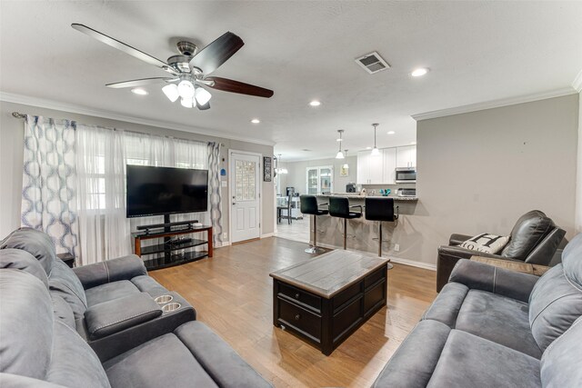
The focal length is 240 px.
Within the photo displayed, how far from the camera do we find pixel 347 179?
905cm

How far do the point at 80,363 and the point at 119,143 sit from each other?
13.1 ft

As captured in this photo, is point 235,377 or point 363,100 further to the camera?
point 363,100

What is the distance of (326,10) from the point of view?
5.24 ft

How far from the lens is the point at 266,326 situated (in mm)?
2307

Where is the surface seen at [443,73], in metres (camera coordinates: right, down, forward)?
(1.54, -1.23, 2.46)

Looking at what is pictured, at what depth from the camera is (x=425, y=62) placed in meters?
2.24

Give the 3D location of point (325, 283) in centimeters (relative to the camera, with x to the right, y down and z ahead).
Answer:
(29, 77, 207)

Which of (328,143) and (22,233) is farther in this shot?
(328,143)

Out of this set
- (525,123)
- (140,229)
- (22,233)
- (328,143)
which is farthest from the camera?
(328,143)

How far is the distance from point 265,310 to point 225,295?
0.62 metres

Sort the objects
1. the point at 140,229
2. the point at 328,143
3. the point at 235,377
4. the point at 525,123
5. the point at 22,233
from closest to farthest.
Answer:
the point at 235,377 → the point at 22,233 → the point at 525,123 → the point at 140,229 → the point at 328,143

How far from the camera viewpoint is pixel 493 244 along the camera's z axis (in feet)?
8.87

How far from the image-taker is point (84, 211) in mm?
3570

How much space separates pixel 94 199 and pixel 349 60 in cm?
405

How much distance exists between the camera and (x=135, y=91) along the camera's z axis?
9.72 feet

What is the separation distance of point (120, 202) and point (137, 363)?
3.48 meters

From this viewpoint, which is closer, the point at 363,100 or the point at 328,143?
the point at 363,100

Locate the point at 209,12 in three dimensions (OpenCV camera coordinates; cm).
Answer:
(-54, -121, 162)

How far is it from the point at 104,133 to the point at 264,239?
3.81 m

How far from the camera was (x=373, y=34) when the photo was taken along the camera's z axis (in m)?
1.84

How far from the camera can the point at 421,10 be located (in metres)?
1.59

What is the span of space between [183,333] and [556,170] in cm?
433
